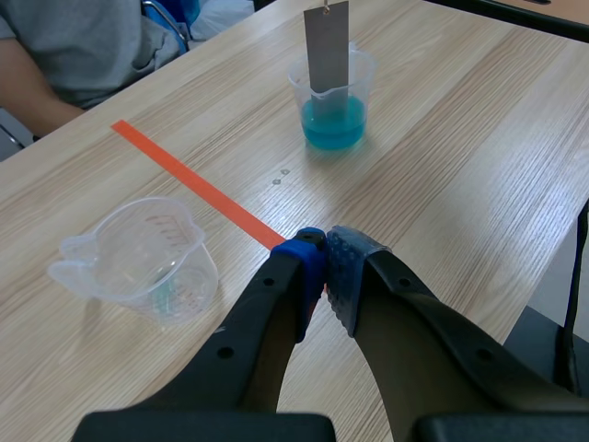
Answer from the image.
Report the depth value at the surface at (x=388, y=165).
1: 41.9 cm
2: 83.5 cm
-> 1
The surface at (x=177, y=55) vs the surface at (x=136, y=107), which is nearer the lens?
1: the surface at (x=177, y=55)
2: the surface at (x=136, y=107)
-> 2
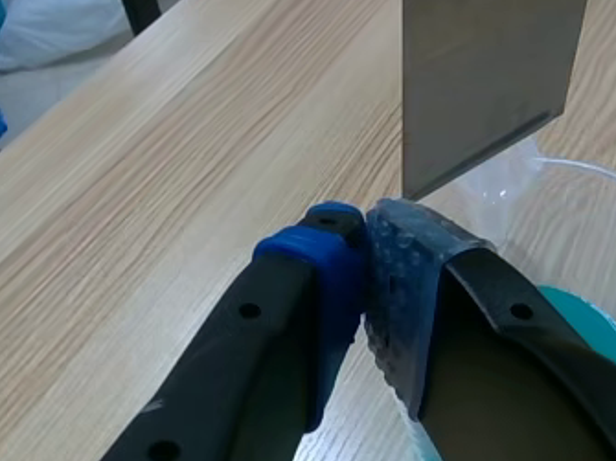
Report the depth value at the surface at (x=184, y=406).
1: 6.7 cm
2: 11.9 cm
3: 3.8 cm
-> 1
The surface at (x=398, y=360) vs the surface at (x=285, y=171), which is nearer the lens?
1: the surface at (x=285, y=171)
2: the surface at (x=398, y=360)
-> 2
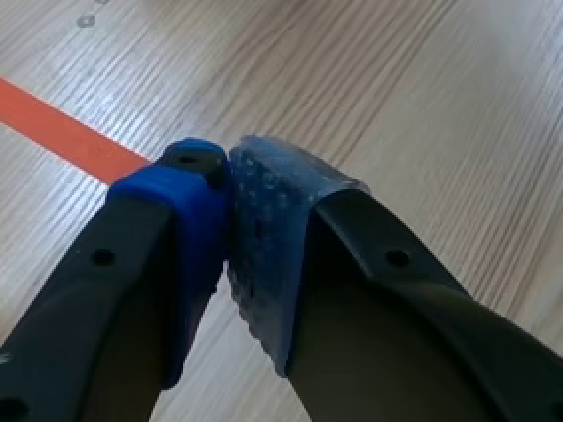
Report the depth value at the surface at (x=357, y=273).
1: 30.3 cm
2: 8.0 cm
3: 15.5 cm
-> 2
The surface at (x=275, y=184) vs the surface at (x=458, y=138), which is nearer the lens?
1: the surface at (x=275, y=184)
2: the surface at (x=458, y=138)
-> 1
